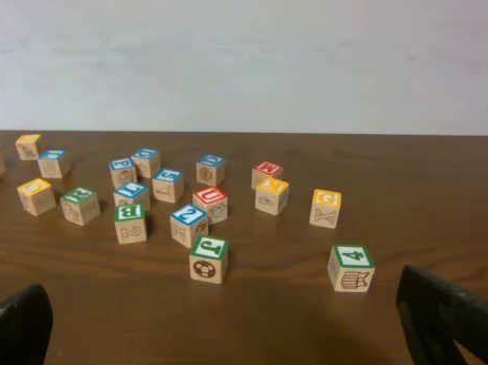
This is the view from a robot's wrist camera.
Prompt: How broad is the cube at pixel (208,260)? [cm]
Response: 3.4cm.

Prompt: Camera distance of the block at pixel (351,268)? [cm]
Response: 29.6cm.

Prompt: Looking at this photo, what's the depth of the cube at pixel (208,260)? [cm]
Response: 30.8cm.

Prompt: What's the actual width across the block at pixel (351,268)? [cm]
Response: 4.1cm.

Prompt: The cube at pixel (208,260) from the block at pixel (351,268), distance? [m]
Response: 0.124m.

